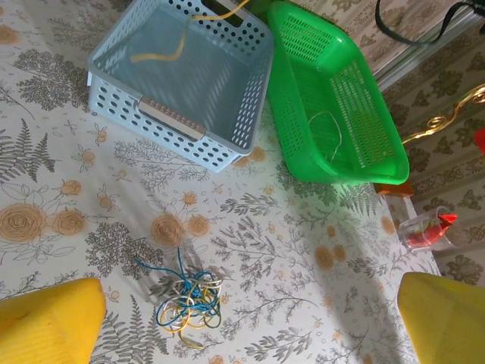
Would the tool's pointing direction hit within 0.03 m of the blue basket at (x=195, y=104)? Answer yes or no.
No.
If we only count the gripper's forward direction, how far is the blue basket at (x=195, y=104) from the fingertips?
40.4 cm or so.
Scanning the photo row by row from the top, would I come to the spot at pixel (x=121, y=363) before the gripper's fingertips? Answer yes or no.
No.
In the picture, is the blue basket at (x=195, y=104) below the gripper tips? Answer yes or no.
No.
